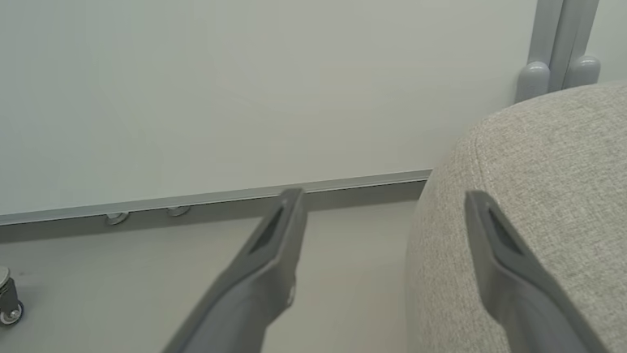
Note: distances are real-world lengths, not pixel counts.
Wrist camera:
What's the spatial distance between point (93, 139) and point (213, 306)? Looks like 0.565 metres.
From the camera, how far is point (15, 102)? 0.533 metres, roughly.
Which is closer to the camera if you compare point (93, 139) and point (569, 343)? Going with point (569, 343).
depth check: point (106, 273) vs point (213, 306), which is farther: Point (106, 273) is the more distant one.
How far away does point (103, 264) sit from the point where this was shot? Roughly 0.658 metres.
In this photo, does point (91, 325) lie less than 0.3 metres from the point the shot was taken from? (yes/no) No
